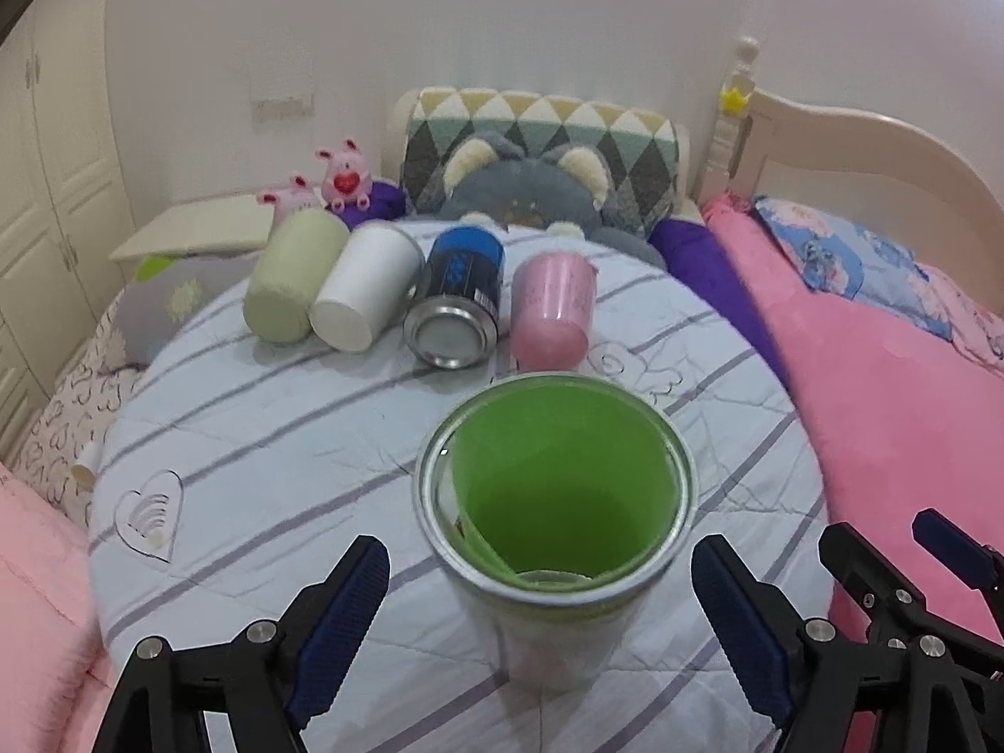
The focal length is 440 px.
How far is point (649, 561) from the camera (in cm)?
8.7
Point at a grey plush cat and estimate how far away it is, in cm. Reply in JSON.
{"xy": [518, 188], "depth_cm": 81.4}
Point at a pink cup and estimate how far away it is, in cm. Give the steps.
Pixel: (551, 308)
Endpoints: (510, 310), (592, 313)
Apparent size = √((592 - 510)² + (313 - 310)²) = 82 px
Physical size ≈ 5.5 cm
Depth = focal length · physical size / apparent size = 440 · 5.5 / 82 = 29.5 cm
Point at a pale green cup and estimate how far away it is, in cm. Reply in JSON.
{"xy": [291, 288], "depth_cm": 27.1}
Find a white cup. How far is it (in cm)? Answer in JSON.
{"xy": [364, 288], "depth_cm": 27.9}
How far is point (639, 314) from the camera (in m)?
0.372
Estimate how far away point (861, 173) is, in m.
0.881
